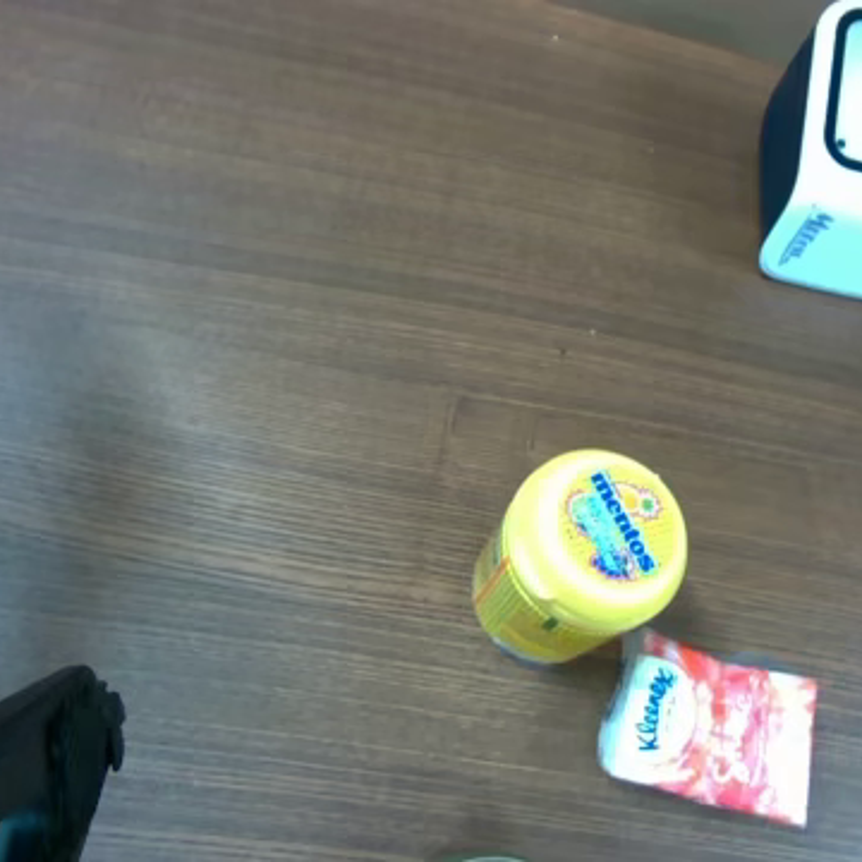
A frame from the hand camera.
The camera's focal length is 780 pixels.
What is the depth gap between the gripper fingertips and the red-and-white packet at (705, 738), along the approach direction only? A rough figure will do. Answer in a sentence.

The fingertips would draw level with the red-and-white packet at (705, 738) after a forward move of 13 centimetres.

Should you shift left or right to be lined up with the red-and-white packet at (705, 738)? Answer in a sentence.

Relative to the gripper, the red-and-white packet at (705, 738) is on the right.

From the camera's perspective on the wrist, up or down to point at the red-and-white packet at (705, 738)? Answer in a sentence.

To be aimed dead at the red-and-white packet at (705, 738), I should move in my camera view down.

